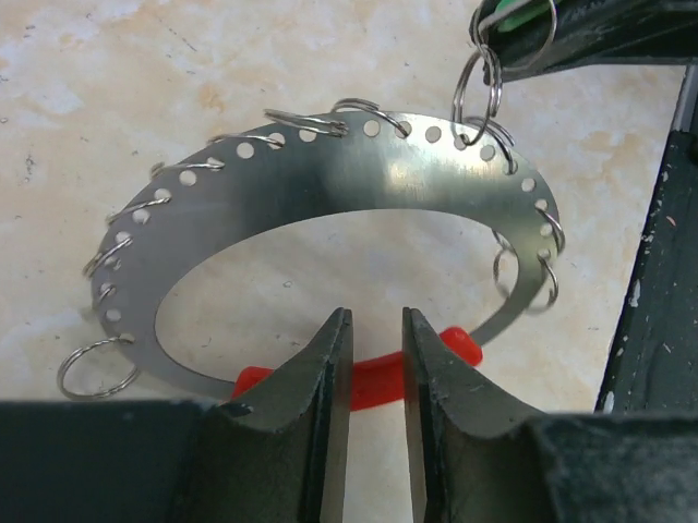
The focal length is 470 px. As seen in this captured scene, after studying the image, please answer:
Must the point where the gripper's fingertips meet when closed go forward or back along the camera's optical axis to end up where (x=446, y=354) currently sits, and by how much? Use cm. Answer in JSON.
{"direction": "back", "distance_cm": 4.4}

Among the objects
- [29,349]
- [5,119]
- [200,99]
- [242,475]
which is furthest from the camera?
[200,99]

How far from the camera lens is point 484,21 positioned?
10.5 centimetres

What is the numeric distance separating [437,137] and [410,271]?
0.271 feet

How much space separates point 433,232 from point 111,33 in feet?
0.526

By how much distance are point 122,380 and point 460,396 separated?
0.113m

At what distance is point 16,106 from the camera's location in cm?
17.7

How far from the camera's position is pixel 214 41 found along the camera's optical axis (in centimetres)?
21.6

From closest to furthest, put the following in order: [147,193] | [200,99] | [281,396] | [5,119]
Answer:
[281,396] → [147,193] → [5,119] → [200,99]

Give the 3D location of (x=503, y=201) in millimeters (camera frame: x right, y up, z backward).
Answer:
(42, 17, -127)

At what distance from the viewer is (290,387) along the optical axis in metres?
0.087

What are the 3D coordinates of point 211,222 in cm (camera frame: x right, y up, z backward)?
(-3.5, 1.0, -12.4)

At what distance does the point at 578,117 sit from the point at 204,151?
23.8 cm

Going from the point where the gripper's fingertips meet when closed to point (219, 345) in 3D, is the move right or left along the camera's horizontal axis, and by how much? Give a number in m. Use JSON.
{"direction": "left", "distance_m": 0.052}

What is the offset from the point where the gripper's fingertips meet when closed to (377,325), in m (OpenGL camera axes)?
(0.002, -0.005, -0.031)

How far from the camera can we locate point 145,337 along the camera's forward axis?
138 mm

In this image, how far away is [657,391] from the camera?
7.90 inches

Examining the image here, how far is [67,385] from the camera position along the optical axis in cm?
14.4

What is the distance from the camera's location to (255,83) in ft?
0.698

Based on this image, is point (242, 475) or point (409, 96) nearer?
point (242, 475)

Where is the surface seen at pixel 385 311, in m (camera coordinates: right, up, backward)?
(0.015, -0.019, -0.183)

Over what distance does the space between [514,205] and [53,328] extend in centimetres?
14.3

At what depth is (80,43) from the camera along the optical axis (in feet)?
0.644

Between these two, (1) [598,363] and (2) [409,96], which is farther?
(2) [409,96]

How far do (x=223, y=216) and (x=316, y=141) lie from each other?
0.031 m

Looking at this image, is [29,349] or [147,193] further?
[29,349]

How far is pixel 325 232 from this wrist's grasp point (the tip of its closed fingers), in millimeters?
55
